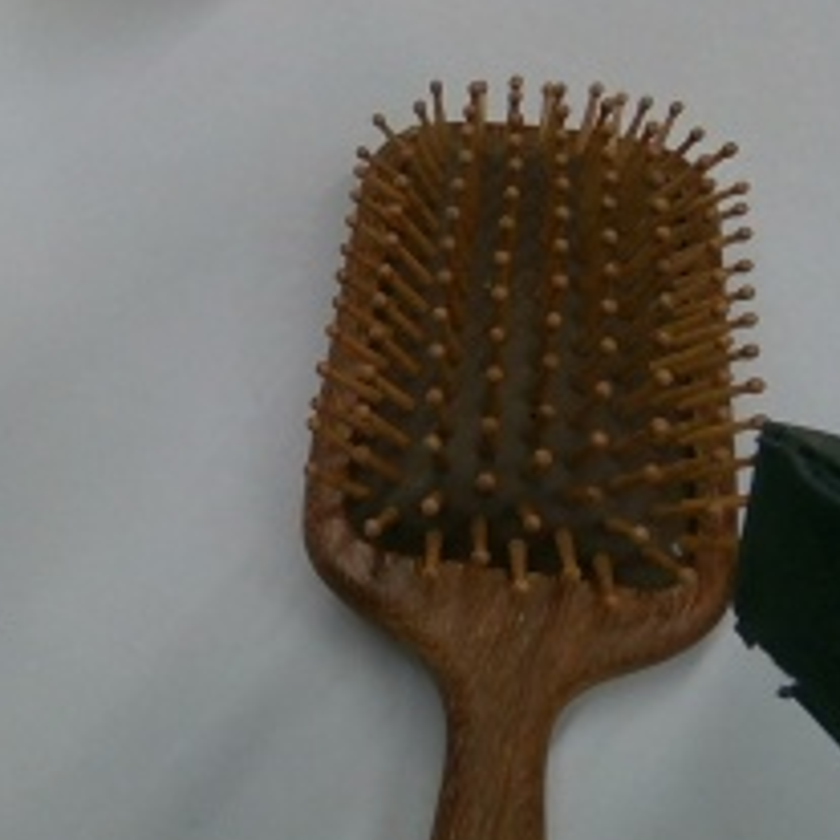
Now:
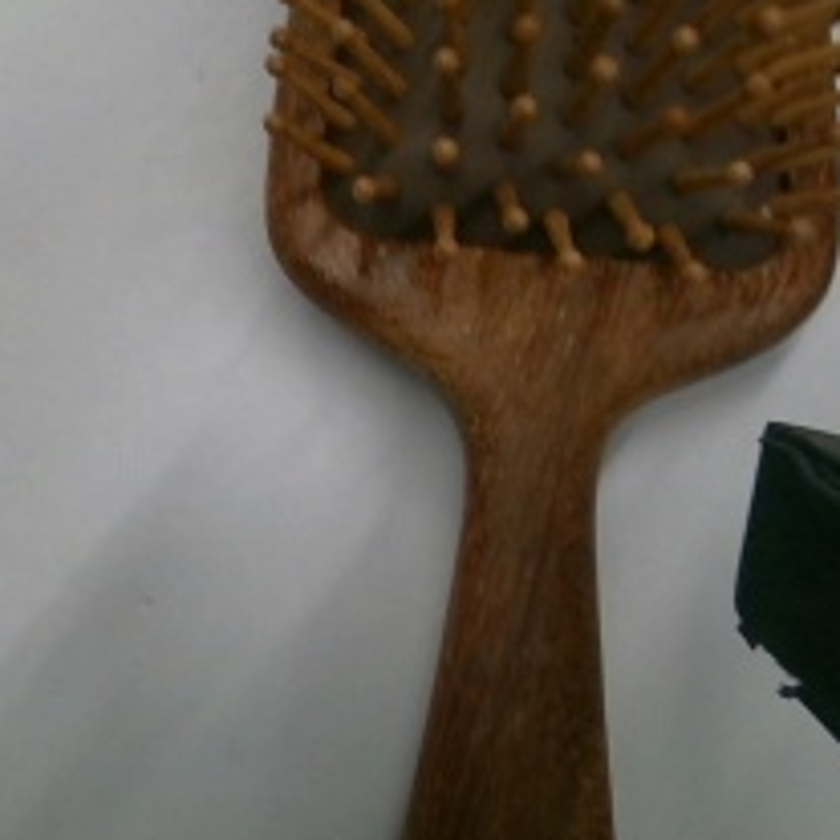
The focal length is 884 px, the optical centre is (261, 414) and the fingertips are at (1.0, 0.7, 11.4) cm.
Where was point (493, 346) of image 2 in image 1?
[468, 641]
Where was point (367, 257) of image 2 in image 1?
[376, 564]
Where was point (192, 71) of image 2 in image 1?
[251, 393]
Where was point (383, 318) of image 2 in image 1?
[387, 612]
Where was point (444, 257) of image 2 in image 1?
[431, 577]
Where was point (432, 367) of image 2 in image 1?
[422, 653]
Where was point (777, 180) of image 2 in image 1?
[687, 523]
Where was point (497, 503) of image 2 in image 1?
[467, 766]
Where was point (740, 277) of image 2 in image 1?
[657, 596]
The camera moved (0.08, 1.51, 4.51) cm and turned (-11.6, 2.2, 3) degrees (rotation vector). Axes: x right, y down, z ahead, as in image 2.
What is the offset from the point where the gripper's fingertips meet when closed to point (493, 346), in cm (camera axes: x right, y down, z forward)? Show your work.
Match in image 1: (468, 641)
Lens distortion: small
Without the rotation = (468, 641) rotated by (11.6, -2.2, -3) degrees = (434, 447)
Parallax in y = 447 − 346 = 101 px
Pixels from centre = 447 − 414 = 33 px
Depth = (focal length × move down − pixels from centre × move ahead) / parallax = (884 × 1.51 − 33 × 4.51) / 101 = (1334.84 − 148.83) / 101 = 1186.01 / 101 = 11.7 cm
Right of the camera = (x − centre x) × depth / focal length = (493 − 261) × 11.7 / 884 = 3.1 cm
Down from the camera = (y − centre y) × depth / focal length = (346 − 414) × 11.7 / 884 = -0.9 cm
From the fingertips = (right, down, depth) − fingertips = (3.1, -0.9, 11.7) − (1.0, 0.7, 11.4) = (2.1, -1.6, 0.3) cm
Would the fingertips close on that exact spot? maybe
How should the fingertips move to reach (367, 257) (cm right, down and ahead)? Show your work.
Match in image 1: (376, 564)
Lens distortion: small
Without the rotation = (376, 564) rotated by (11.6, -2.2, -3) degrees = (343, 378)
Parallax in y = 378 − 257 = 121 px
Pixels from centre = 378 − 414 = -36 px
Depth = (focal length × move down − pixels from centre × move ahead) / parallax = (884 × 1.51 − (-36) × 4.51) / 121 = (1334.84 − (-162.36)) / 121 = 1497.2 / 121 = 12.4 cm
Right of the camera = (x − centre x) × depth / focal length = (367 − 261) × 12.4 / 884 = 1.5 cm
Down from the camera = (y − centre y) × depth / focal length = (257 − 414) × 12.4 / 884 = -2.2 cm
From the fingertips = (right, down, depth) − fingertips = (1.5, -2.2, 12.4) − (1.0, 0.7, 11.4) = (0.5, -2.9, 1.0) cm
Would the fingertips close on that exact spot? no
